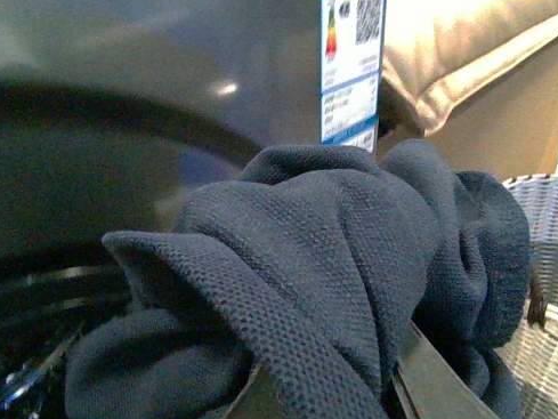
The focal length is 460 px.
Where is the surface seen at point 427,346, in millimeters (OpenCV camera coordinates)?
(24, 22, 74)

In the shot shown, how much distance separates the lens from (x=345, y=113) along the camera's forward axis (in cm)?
28.1

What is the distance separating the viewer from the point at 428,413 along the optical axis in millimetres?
62

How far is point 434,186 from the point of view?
0.331ft

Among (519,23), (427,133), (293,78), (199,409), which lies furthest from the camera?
(519,23)

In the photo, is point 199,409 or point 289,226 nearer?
point 289,226

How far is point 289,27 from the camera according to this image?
8.64 inches

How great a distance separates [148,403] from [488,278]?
0.08m

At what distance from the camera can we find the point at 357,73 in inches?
10.86

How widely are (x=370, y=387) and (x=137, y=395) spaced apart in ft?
0.20

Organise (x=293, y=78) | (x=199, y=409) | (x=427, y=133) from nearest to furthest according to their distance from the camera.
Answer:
(x=199, y=409) < (x=293, y=78) < (x=427, y=133)

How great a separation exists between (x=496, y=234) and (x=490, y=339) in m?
0.02

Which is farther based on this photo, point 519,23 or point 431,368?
point 519,23

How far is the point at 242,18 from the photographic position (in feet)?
0.65

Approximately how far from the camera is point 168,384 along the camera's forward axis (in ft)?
0.32

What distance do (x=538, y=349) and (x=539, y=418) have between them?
0.10 meters

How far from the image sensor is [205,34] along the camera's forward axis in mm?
189

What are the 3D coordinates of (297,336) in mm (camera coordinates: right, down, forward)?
(2, 16, 59)

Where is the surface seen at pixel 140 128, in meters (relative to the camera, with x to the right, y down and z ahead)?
(-0.057, -0.034, 0.190)

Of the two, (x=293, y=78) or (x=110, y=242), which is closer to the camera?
(x=110, y=242)

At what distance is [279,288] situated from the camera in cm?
6.4

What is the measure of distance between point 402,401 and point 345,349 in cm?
1.3

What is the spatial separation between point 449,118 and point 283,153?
38.4cm
